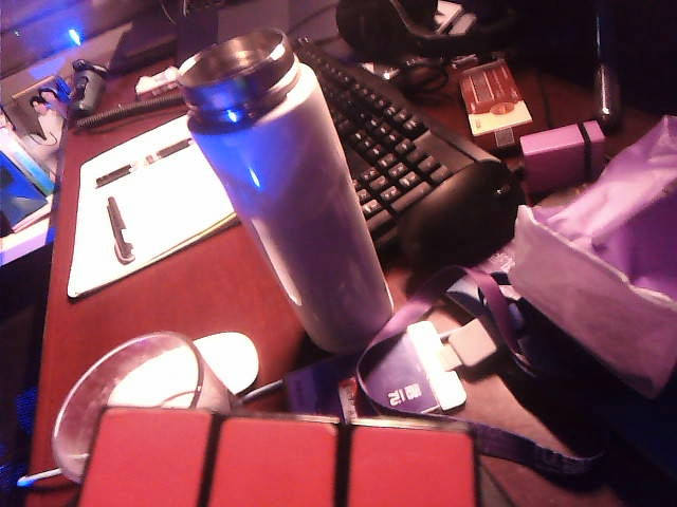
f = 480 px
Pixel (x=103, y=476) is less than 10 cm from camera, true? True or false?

True

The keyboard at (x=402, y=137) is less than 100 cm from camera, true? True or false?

True

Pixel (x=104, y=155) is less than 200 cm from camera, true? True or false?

True

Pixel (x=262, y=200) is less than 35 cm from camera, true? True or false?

True

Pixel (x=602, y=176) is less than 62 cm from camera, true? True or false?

True

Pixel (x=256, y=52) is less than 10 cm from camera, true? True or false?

False

